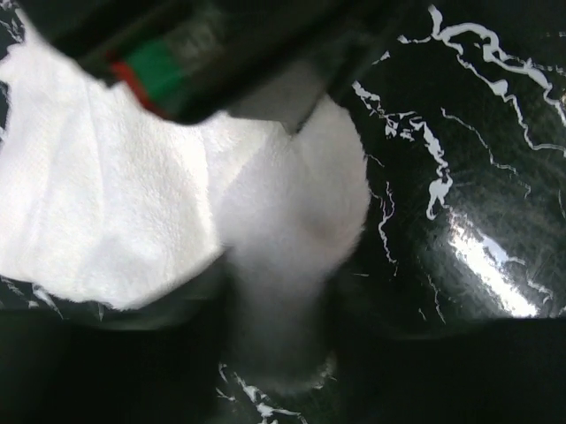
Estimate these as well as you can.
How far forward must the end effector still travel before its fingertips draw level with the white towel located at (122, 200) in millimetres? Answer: 48
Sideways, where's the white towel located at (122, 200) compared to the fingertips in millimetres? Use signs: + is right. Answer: -89
